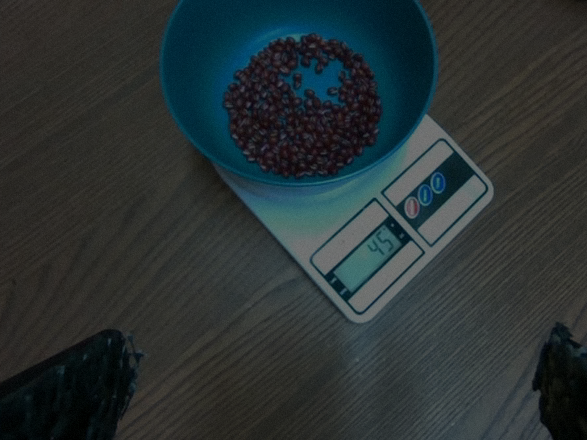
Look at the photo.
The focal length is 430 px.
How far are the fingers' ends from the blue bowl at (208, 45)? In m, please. Roughly 0.261 meters.
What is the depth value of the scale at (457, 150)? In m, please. Roughly 0.334 meters.
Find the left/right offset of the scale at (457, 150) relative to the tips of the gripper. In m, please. 0.091 meters to the right, more or less.
